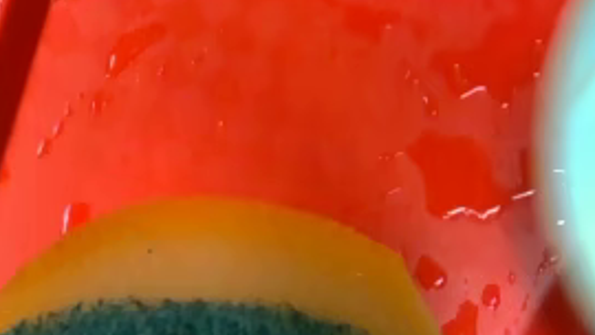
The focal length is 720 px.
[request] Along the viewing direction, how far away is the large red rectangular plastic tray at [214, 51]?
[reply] 233 mm
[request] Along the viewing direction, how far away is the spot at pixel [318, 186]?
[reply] 242 mm
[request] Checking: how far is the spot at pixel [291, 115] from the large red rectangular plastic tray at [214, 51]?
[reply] 33 mm
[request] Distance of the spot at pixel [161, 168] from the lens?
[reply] 224 mm
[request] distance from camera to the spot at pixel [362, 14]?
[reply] 252 mm
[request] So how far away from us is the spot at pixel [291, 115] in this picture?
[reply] 241 mm
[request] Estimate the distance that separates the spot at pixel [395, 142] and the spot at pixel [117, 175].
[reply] 95 mm
